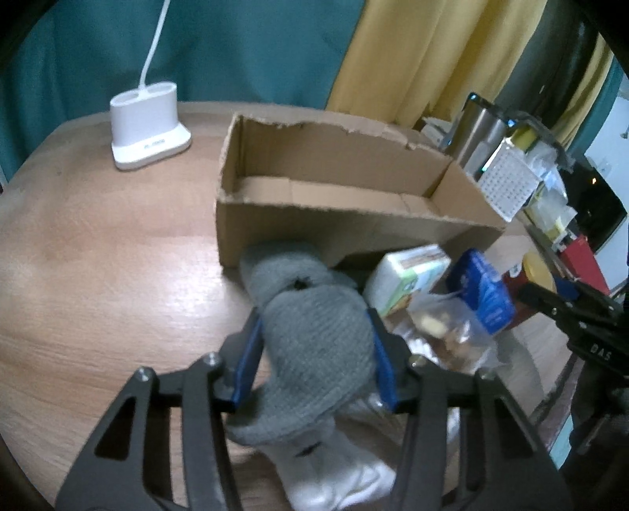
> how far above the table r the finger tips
I'd estimate 2.6 centimeters.
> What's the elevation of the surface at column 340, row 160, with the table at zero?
Its height is 3.4 centimeters.
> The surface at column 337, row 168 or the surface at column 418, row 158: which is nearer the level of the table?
It's the surface at column 337, row 168.
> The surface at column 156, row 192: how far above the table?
It's 0.0 centimeters up.
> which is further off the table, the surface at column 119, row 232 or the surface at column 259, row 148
The surface at column 259, row 148 is higher.
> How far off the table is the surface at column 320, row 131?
It's 6.3 centimeters up.
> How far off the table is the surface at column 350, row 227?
It's 5.4 centimeters up.
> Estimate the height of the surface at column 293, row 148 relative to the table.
Its height is 4.0 centimeters.
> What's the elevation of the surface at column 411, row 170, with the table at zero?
Its height is 3.7 centimeters.
